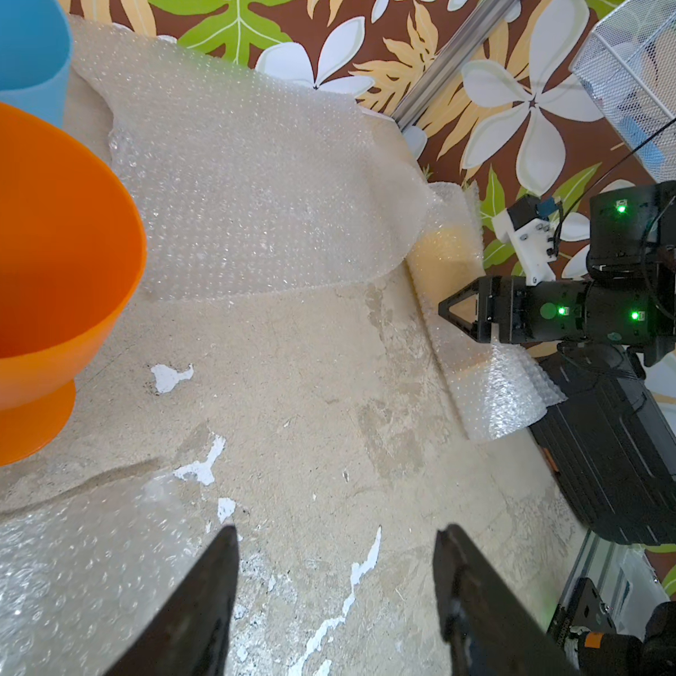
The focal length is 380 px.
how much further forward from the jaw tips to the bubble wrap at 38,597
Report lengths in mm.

56 mm.

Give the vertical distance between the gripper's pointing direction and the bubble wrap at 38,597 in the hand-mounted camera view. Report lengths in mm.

115 mm down.

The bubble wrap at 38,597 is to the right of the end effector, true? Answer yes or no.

No.

